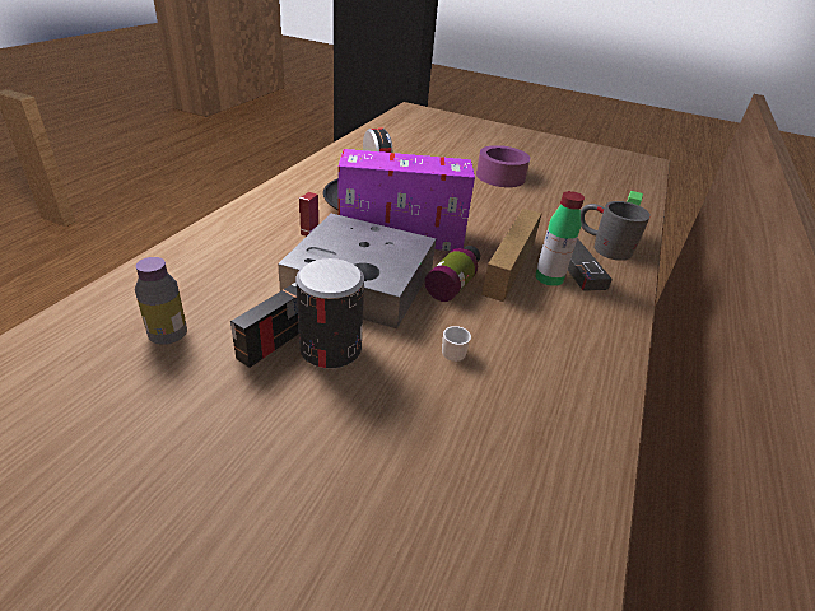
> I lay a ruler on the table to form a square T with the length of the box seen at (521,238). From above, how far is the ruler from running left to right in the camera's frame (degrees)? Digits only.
20
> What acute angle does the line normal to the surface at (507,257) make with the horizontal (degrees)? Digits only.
89
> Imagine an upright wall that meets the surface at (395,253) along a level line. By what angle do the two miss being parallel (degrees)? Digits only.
89
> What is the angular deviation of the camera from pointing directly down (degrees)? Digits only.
53
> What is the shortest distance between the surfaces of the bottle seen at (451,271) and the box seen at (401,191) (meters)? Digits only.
0.039
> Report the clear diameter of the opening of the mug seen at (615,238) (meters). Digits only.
0.060
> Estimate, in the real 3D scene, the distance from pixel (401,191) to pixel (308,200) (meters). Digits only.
0.144
